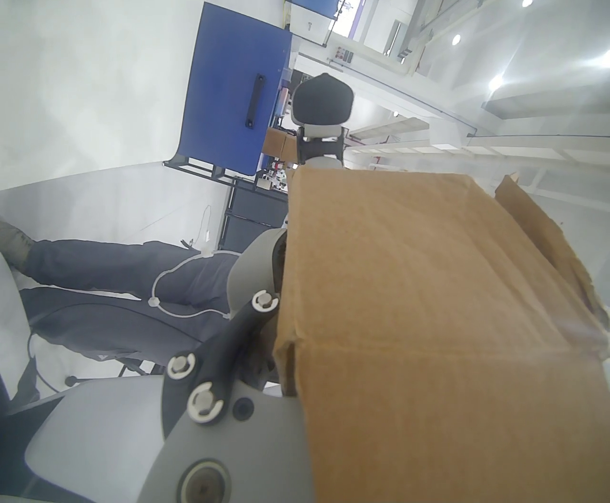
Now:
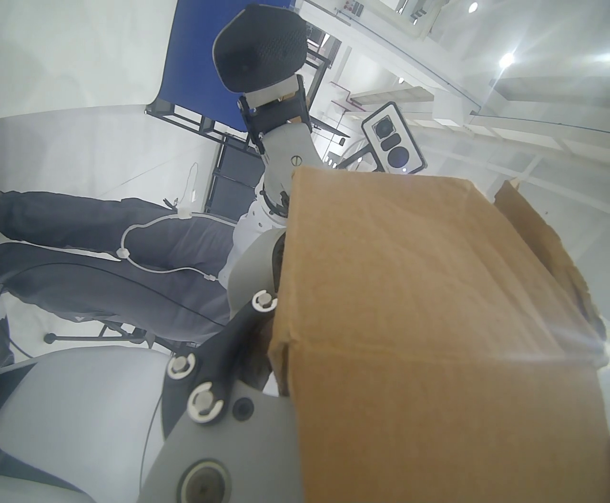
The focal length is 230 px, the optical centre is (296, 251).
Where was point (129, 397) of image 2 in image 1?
[152, 422]
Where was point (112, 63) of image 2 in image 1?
[139, 129]
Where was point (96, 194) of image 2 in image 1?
[120, 239]
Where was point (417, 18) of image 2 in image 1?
[404, 57]
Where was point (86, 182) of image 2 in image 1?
[110, 229]
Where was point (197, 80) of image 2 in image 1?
[209, 136]
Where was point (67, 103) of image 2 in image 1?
[103, 164]
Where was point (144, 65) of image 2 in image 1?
[164, 129]
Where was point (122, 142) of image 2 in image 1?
[143, 191]
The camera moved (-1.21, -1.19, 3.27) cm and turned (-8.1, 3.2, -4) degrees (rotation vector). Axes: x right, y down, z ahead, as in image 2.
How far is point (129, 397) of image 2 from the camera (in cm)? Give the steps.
Same point in image 1: (152, 422)
Lens distortion: too large to triangulate
Estimated depth ≈ 27.9 cm
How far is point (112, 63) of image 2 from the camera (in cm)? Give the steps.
Same point in image 1: (139, 129)
Lens distortion: too large to triangulate
Estimated depth ≈ 30.0 cm
